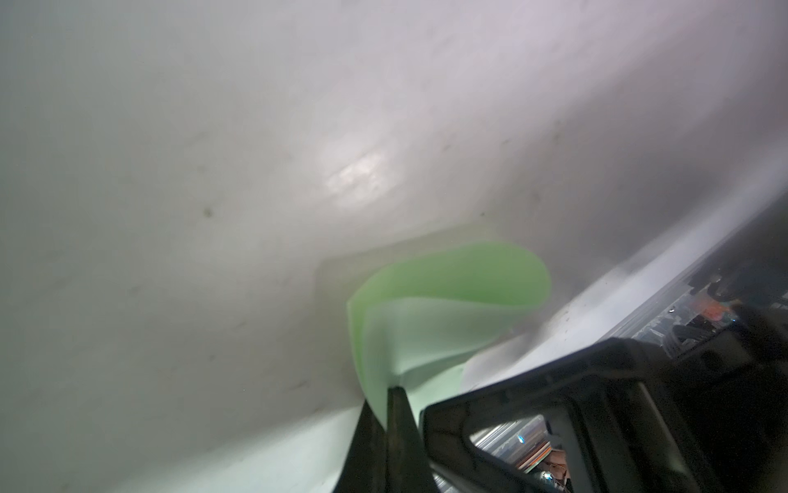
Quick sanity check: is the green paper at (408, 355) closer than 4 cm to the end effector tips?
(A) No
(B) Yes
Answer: B
